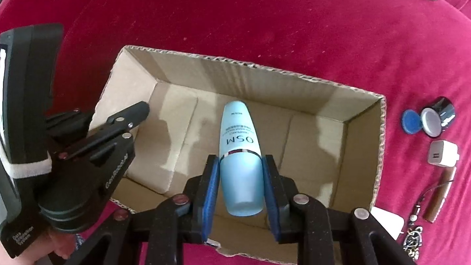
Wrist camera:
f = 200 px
Tell me if the pale blue bottle seen at (239, 143) is wider than 0.04 m.
=> No.
which of the blue round lid seen at (412, 121) and the open cardboard box seen at (380, 143) does the camera see from farther away
=> The blue round lid.
